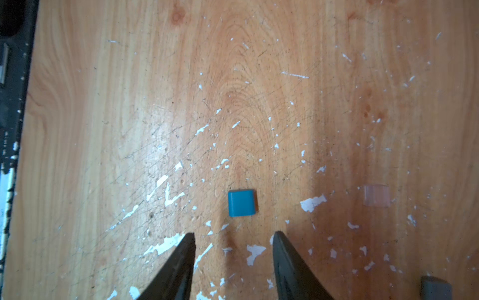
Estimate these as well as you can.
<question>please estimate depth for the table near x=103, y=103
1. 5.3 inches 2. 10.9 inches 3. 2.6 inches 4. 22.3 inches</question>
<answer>1</answer>
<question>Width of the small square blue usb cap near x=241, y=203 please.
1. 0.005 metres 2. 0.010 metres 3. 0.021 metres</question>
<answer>3</answer>
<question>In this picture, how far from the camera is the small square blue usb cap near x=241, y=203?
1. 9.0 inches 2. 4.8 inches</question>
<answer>2</answer>
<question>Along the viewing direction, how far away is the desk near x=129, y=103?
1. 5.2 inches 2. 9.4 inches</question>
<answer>1</answer>
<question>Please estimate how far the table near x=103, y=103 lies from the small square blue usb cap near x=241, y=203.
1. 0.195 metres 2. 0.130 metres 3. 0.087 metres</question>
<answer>2</answer>
